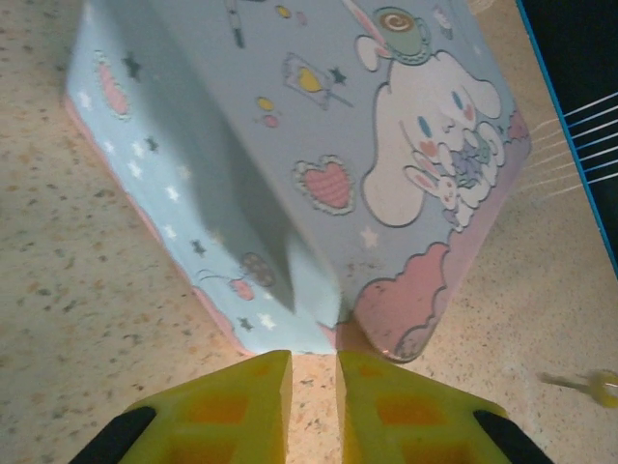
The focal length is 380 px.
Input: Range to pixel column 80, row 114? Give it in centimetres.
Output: 12.3 cm
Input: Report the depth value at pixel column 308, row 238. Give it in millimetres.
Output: 84 mm
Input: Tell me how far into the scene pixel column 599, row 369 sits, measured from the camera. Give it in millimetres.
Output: 378 mm
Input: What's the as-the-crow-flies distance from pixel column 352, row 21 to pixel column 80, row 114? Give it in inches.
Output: 3.7 in
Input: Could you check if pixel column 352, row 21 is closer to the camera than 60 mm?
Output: no
